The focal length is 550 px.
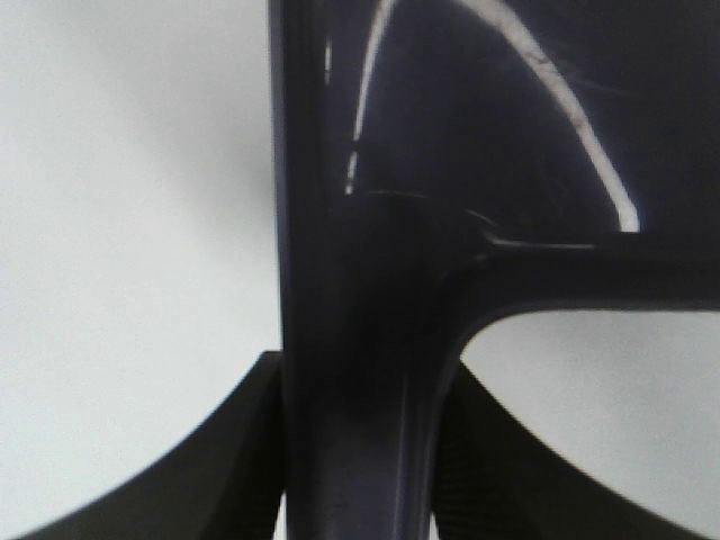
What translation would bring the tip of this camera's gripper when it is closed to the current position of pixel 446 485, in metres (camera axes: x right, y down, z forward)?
(0.016, 0.012, -0.019)

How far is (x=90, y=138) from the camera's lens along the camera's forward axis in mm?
167

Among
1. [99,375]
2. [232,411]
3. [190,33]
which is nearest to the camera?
[232,411]

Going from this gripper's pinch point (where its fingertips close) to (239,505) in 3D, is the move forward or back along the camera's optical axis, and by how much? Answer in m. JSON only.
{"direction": "back", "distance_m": 0.048}

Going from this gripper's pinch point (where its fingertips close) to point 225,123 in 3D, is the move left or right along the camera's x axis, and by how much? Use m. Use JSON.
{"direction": "left", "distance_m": 0.038}

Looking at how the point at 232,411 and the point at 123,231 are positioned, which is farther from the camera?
the point at 123,231

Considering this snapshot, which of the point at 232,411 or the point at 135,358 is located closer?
the point at 232,411

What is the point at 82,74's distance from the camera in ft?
0.522

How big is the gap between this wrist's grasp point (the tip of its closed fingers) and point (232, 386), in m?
0.090

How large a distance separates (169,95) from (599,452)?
0.169 metres

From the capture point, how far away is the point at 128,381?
0.669 ft

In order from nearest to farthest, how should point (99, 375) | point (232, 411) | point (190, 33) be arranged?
1. point (232, 411)
2. point (190, 33)
3. point (99, 375)

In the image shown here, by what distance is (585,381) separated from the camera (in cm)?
16.9

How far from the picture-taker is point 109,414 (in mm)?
212

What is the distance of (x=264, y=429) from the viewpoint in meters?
0.092

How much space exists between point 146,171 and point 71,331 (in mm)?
72

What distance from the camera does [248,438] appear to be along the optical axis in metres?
0.083

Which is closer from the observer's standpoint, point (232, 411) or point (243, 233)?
point (232, 411)

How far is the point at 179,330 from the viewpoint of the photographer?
0.190 m

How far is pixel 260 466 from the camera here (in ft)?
0.295

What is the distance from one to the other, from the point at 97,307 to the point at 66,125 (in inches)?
2.47

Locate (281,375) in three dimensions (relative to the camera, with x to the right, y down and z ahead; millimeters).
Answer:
(-14, 24, 105)

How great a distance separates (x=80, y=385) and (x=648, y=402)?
195 mm

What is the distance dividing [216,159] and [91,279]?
6.5 centimetres

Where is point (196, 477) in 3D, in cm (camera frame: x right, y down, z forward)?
(-2.1, 3.0, 7.2)

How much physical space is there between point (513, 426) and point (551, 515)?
24mm

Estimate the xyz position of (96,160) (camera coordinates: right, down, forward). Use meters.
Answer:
(-0.079, -0.026, 0.169)
